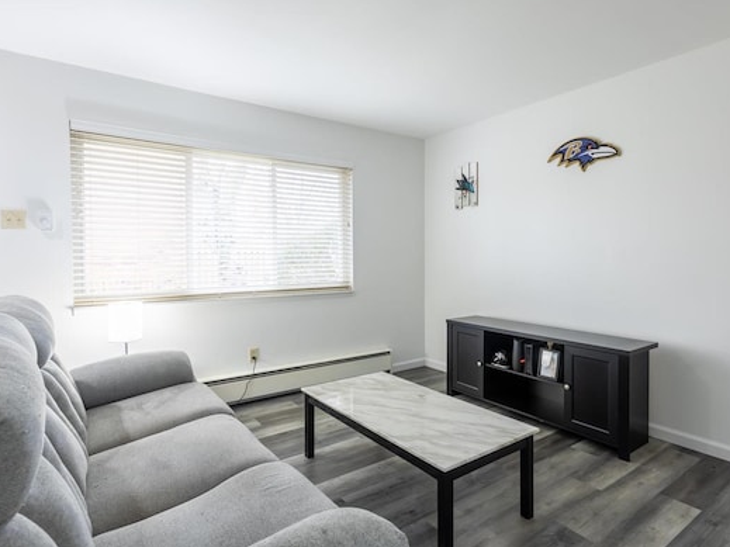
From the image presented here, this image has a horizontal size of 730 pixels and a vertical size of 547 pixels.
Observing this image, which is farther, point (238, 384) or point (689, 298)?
point (238, 384)

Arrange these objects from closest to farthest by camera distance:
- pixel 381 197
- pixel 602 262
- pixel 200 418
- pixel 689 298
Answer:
1. pixel 200 418
2. pixel 689 298
3. pixel 602 262
4. pixel 381 197

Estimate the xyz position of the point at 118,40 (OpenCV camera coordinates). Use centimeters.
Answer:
(-142, -136, 253)

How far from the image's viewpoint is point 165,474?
158 cm

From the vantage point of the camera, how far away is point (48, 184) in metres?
2.85

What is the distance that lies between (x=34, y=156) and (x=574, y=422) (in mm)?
3905

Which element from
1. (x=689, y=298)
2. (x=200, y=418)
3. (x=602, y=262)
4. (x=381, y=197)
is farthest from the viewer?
(x=381, y=197)

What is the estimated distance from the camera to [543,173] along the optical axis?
3.39m

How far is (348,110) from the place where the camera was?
3634 millimetres

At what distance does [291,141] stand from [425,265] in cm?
191

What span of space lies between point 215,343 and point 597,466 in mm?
2807

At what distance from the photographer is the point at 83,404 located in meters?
2.26

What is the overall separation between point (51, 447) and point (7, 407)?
622mm

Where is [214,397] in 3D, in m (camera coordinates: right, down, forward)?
(-0.81, 0.67, 2.34)

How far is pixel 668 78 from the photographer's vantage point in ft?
8.49

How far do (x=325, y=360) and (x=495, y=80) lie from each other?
2.74 metres

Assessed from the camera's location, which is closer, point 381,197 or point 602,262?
point 602,262

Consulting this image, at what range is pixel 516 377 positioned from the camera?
3.41m

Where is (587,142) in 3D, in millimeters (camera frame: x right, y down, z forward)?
(1668, -980, 3042)

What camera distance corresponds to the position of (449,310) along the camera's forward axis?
4329mm

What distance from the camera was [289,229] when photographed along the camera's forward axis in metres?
3.78

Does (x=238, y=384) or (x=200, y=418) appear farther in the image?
(x=238, y=384)

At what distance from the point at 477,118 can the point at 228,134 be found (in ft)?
7.24
